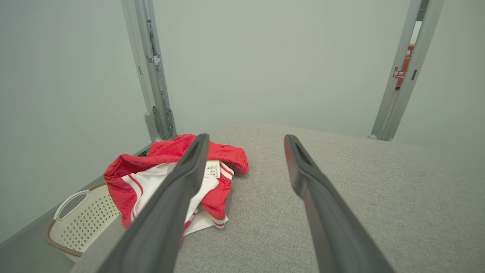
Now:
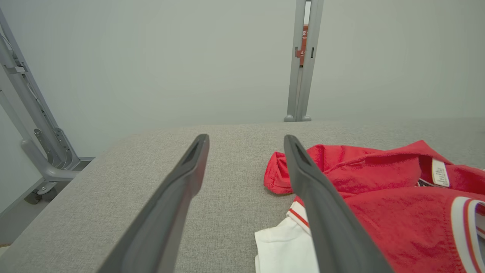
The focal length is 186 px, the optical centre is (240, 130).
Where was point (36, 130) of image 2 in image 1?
[153, 107]
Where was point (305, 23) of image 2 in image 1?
[412, 43]
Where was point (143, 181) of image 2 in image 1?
[252, 157]
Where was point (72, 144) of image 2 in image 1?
[174, 123]
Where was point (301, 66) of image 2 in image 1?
[397, 88]
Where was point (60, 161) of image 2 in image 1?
[163, 134]
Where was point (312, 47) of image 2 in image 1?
[415, 69]
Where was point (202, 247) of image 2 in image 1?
[304, 213]
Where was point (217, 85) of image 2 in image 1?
[305, 94]
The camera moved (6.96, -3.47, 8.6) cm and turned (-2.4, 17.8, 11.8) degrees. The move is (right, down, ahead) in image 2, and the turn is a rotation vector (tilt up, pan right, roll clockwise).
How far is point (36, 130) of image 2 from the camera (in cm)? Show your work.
Same point in image 1: (153, 107)
Lens distortion: too large to triangulate
Depth ≈ 74.2 cm
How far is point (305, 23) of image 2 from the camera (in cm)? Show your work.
Same point in image 1: (412, 43)
Lens distortion: too large to triangulate
Depth ≈ 60.6 cm
